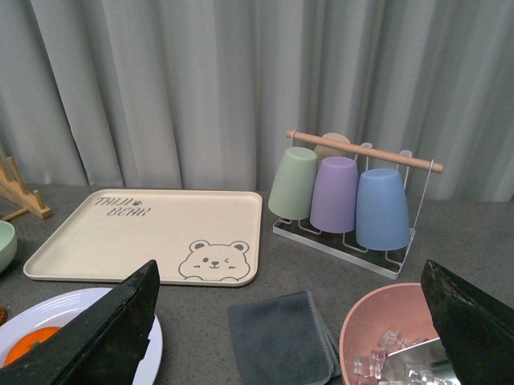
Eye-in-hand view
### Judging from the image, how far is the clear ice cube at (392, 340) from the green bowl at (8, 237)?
Approx. 60.8 centimeters.

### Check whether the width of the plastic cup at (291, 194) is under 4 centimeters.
No.

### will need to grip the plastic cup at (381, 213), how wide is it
Approx. 6.9 centimeters.

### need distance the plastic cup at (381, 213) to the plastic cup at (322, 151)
Approx. 15.2 centimeters.

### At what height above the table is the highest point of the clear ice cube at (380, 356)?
Approx. 4.4 centimeters.

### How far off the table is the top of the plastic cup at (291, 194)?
Approx. 16.6 centimeters.

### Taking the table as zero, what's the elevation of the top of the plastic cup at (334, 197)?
Approx. 16.6 centimeters.

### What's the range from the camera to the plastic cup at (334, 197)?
Approx. 48.4 centimeters.

